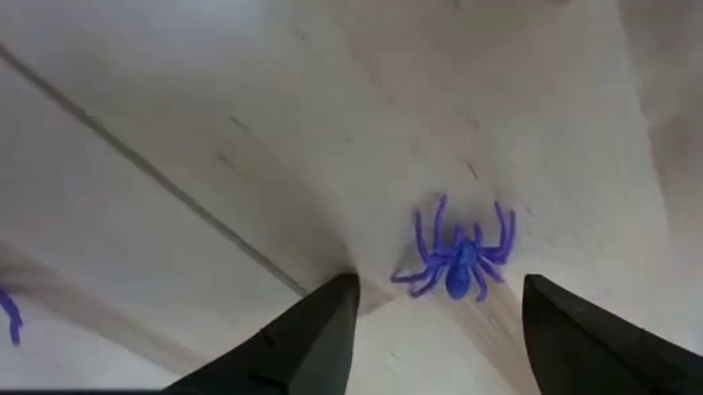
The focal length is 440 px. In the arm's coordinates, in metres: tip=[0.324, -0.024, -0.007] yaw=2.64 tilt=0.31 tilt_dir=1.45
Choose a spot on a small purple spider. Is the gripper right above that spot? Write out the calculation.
Small purple spider: pixel (467, 255)
Where the gripper would land: (443, 286)
Gap right in the image ≈ 0.006 m
Gap up in the image ≈ 0.010 m
Image right, in the arm's axes = (cos(yaw), sin(yaw)) = (cos(2.64), sin(2.64)) = (-0.877, 0.481)
Image up, in the arm's axes = (-sin(yaw), cos(yaw)) = (-0.481, -0.877)
Move = gap right · image right + gap up · image up = 0.006 · (-0.877, 0.481) + 0.010 · (-0.481, -0.877) = (-0.010, -0.006) m
Target = tip + move = (0.324, -0.024) + (-0.010, -0.006) = (0.314, -0.030) m
Distance to move = √((-0.010)² + (-0.006)²) = 0.012 m
Lined up (within 0.02 m)? 0.012 < 0.02, so yes
